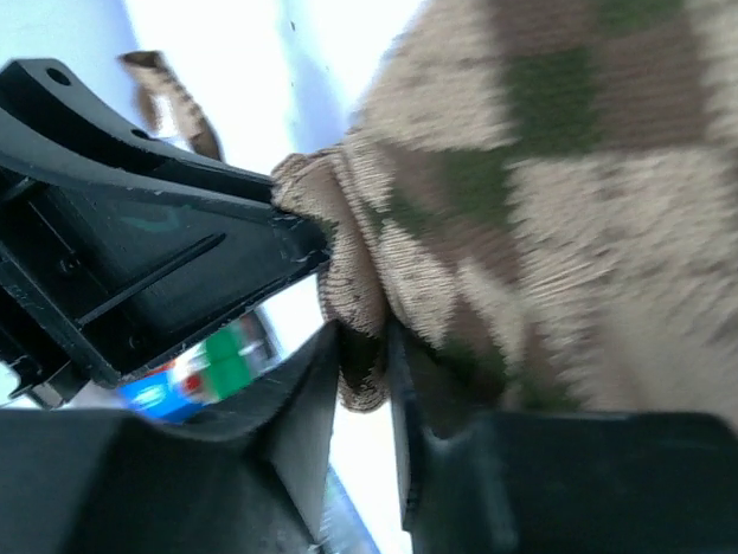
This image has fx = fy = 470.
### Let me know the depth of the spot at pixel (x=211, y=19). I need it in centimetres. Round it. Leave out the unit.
23

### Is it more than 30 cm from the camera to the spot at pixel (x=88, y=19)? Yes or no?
yes

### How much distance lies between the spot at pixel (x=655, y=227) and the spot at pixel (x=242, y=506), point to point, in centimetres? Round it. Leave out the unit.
7

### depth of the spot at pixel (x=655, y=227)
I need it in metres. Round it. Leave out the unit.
0.06

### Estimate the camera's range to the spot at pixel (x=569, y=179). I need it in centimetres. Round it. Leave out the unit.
7

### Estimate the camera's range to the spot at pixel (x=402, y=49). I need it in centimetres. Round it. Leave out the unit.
10

